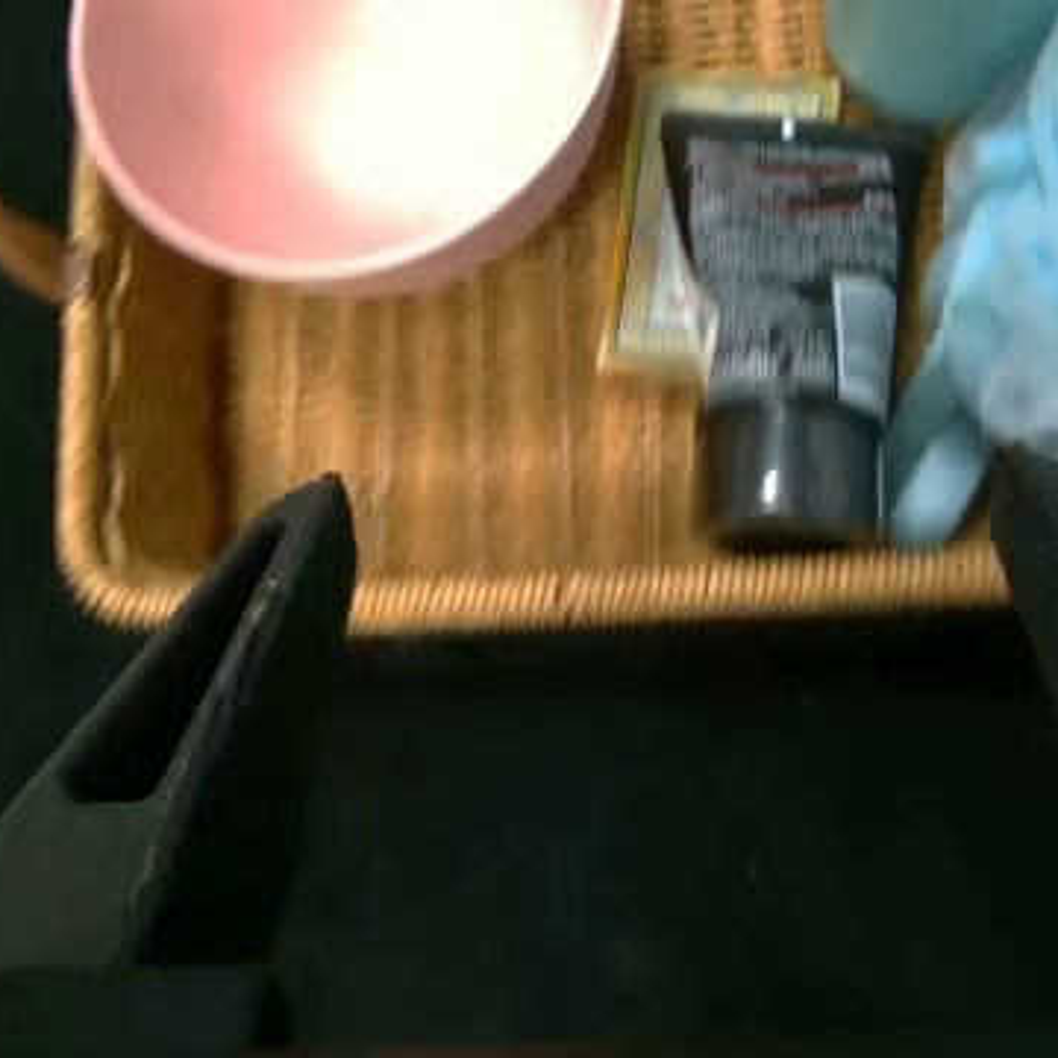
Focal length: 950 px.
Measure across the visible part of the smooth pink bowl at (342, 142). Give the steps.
Physical span ≈ 13.0 cm
Edges: (89, 146), (592, 146)
Apparent span = 592 - 89 = 503 px
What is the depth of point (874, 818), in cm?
27.5
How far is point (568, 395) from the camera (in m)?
0.302
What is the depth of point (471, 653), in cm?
29.6
